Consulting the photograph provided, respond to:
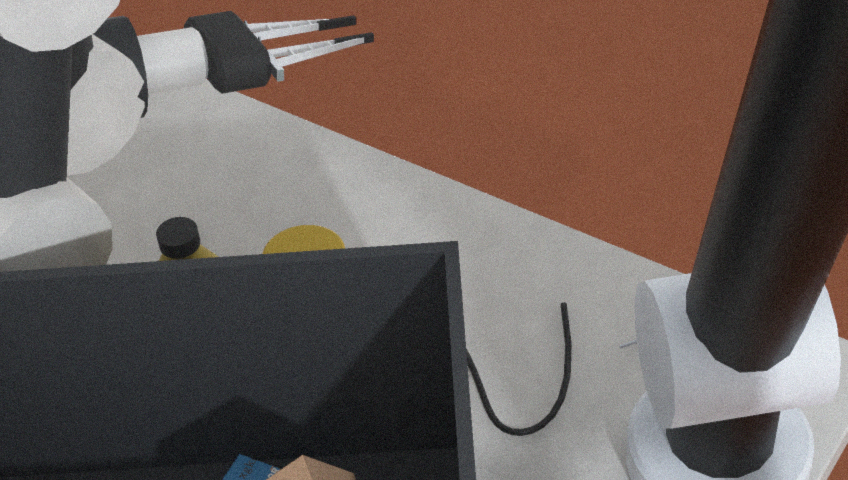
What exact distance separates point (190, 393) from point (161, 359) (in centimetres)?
4.2

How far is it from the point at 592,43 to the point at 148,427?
202.3cm

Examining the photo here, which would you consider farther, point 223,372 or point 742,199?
point 223,372

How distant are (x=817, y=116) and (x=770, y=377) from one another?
0.960 ft

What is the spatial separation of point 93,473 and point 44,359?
13.5 centimetres

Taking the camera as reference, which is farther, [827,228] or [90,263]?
[90,263]

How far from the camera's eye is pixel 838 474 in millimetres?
2204

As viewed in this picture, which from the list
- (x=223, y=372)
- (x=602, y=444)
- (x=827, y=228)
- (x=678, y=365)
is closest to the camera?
(x=827, y=228)

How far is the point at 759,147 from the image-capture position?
0.769m

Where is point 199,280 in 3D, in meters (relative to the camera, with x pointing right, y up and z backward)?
(-0.152, -0.027, -0.990)

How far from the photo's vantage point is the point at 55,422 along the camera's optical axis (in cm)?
109.3

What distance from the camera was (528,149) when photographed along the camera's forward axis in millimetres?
2758

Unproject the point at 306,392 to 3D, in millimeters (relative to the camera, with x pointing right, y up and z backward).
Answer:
(-86, -112, -1079)

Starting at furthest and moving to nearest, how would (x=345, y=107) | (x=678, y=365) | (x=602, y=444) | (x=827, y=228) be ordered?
(x=345, y=107), (x=602, y=444), (x=678, y=365), (x=827, y=228)

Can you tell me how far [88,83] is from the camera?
110.0 centimetres

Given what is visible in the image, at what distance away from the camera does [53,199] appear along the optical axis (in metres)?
1.024

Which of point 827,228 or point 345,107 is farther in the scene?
point 345,107

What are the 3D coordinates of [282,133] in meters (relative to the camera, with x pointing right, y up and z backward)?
(-0.136, 0.103, -1.412)

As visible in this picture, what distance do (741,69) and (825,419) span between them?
1842 mm

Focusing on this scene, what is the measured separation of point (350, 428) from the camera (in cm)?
111.1

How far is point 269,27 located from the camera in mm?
1236

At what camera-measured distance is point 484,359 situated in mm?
1198

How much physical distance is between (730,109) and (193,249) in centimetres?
192.2
